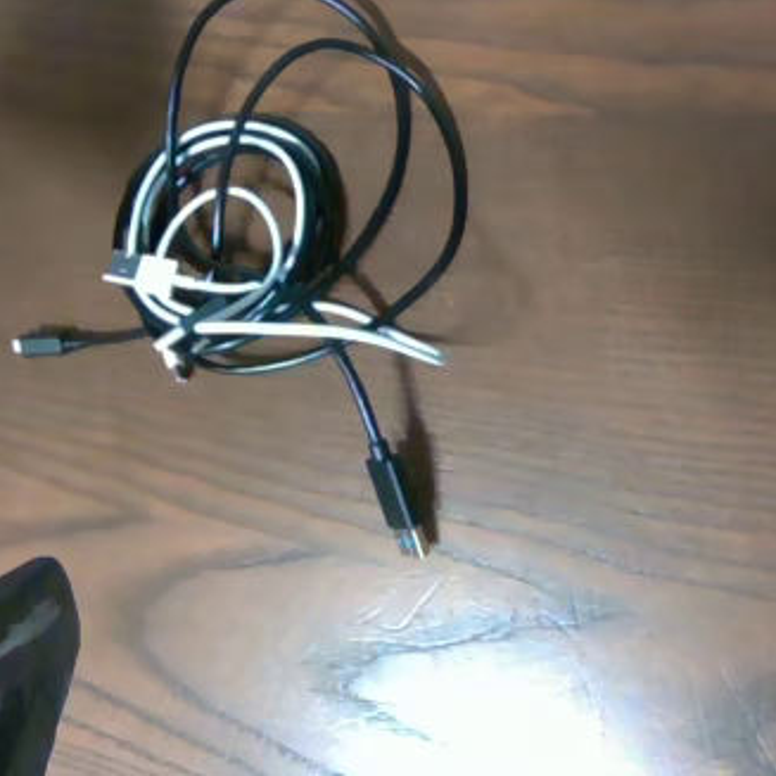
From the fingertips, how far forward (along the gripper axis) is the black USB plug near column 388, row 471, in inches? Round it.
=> 6
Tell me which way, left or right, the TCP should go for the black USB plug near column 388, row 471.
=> left
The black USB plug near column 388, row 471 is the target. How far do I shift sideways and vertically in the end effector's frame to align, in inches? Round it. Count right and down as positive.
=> (-1, 3)
